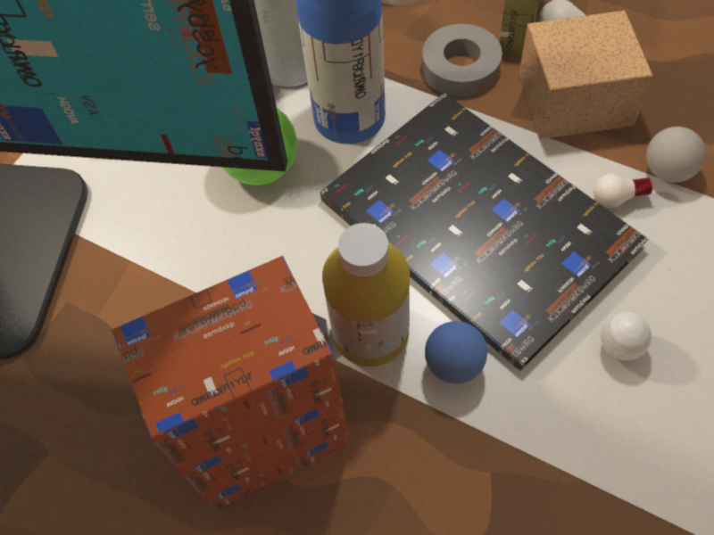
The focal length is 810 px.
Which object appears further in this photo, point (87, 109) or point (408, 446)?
point (408, 446)

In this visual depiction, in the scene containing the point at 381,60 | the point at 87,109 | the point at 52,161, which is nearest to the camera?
the point at 87,109

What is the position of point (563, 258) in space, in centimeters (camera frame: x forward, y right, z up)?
(59.4, 15.2, 0.7)

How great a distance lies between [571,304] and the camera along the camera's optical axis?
57.5 centimetres

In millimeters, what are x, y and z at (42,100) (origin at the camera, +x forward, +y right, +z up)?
(448, -175, 93)

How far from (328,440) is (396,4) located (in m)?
0.431

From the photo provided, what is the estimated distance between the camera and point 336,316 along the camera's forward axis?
0.520 metres

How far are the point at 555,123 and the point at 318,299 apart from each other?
0.787 ft

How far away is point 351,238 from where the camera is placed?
1.589 feet

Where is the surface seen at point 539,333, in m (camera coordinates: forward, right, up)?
(0.565, 0.128, -0.047)

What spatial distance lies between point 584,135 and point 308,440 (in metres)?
0.348

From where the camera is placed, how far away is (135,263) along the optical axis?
627 mm

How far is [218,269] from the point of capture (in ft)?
2.033

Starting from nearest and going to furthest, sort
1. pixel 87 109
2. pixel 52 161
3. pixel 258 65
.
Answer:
pixel 258 65 → pixel 87 109 → pixel 52 161

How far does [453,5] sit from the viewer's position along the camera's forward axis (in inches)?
29.49

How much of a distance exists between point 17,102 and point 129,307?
19.9 centimetres

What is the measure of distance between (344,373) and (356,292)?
9.9 centimetres

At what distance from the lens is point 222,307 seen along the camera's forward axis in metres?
0.431

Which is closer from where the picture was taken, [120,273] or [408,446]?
[408,446]

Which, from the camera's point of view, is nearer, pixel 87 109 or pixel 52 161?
pixel 87 109

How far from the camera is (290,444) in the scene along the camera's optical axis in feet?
1.618

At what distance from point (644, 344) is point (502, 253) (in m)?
0.120

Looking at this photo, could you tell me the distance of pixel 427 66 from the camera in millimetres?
688
